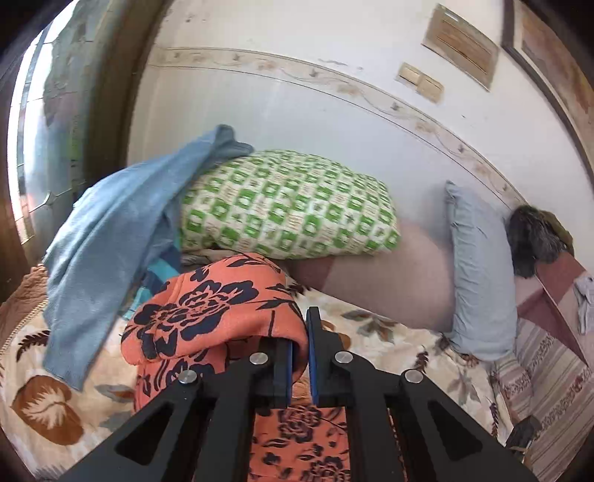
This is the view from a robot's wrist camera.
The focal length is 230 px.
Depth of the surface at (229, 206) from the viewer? 45 cm
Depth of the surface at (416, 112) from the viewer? 60 cm
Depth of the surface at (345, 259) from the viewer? 57 cm
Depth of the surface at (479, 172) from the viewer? 64 cm
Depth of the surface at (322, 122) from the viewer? 68 cm
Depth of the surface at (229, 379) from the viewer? 7 cm
